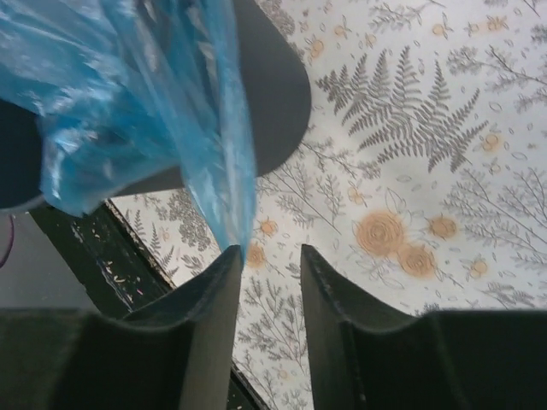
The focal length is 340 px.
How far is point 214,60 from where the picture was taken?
5.08 inches

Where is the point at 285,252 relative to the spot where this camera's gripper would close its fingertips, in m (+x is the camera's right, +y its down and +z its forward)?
(0.014, 0.028, 0.217)

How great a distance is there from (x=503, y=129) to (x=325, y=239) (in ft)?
0.60

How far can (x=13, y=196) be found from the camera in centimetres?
15.6

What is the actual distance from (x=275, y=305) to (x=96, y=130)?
0.977ft

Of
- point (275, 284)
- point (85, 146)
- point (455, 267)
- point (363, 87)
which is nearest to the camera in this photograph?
point (85, 146)

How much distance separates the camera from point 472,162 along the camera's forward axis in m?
0.29

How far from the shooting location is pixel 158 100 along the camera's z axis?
0.12 metres

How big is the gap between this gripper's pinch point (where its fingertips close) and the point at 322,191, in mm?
204

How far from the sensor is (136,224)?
0.45m

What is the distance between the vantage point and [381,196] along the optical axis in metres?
0.32

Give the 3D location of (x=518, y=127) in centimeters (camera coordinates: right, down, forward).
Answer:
(20.0, -6.6, 27.2)

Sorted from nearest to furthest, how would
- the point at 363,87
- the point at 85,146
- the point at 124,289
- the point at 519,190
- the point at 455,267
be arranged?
the point at 85,146 < the point at 519,190 < the point at 455,267 < the point at 363,87 < the point at 124,289

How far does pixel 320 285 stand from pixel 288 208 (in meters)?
0.27

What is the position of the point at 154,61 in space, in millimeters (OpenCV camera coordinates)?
(-42, -51, 116)

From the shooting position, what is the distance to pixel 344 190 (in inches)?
13.16

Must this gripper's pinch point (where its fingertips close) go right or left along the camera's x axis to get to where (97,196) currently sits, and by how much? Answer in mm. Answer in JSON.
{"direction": "left", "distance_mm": 68}

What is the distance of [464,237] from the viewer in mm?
294

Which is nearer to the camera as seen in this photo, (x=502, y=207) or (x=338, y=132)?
(x=502, y=207)

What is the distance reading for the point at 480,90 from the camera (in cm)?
28.0

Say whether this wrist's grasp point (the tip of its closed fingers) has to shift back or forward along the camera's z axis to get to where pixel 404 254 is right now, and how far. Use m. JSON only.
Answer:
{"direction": "forward", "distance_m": 0.167}

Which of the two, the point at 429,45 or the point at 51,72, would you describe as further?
the point at 429,45

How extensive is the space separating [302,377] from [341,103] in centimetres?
29.5

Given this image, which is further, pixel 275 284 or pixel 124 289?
pixel 124 289

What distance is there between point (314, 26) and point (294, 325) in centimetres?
31.3

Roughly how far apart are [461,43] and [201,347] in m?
0.33

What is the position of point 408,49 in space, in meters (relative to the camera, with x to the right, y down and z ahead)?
(0.122, -0.143, 0.300)
